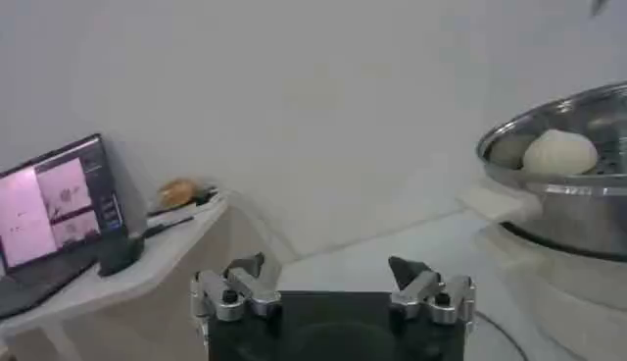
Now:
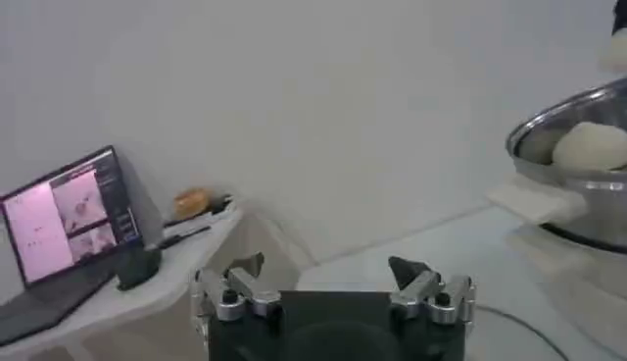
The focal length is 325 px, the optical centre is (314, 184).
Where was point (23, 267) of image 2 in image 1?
[4, 252]
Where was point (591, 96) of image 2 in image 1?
[558, 106]
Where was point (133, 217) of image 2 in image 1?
[118, 205]
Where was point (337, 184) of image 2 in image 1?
[321, 181]
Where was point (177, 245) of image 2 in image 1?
[160, 234]
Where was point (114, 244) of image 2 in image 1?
[97, 232]
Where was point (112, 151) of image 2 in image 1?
[98, 139]
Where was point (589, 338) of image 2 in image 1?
[544, 334]
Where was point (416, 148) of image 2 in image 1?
[399, 149]
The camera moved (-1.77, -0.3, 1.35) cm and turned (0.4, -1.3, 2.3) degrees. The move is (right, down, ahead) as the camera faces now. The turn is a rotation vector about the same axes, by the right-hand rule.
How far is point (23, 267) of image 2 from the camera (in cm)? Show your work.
Match in image 1: (4, 252)
Lens distortion: small
Corrected for the turn = (4, 252) rotated by (-0.4, 1.3, -2.3) degrees = (20, 265)
Disparity in x = 20 − 23 = -3 px, too small to triangulate
Depth by eye ≈ 80.2 cm
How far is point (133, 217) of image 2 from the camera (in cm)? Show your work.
Match in image 1: (118, 205)
Lens distortion: small
Corrected for the turn = (118, 205) rotated by (-0.4, 1.3, -2.3) degrees = (129, 215)
Disparity in x = 129 − 133 = -4 px, too small to triangulate
Depth by eye ≈ 74.2 cm
